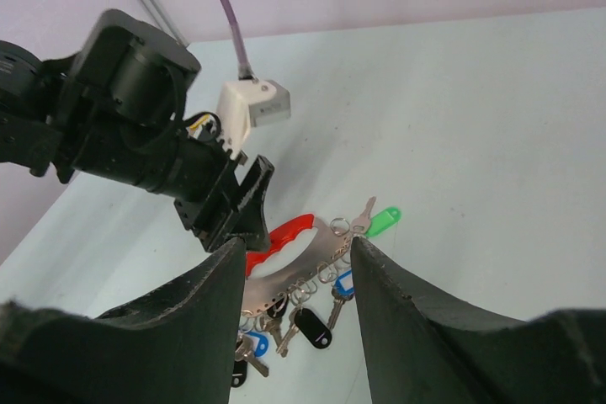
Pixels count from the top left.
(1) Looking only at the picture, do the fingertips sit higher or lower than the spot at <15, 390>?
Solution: higher
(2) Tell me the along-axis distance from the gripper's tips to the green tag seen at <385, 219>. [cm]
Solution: 16.4
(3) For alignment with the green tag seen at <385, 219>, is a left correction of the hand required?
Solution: no
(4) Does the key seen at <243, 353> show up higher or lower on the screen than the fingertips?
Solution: lower
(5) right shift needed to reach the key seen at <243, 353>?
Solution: no
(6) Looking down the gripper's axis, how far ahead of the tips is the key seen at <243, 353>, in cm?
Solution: 3.7
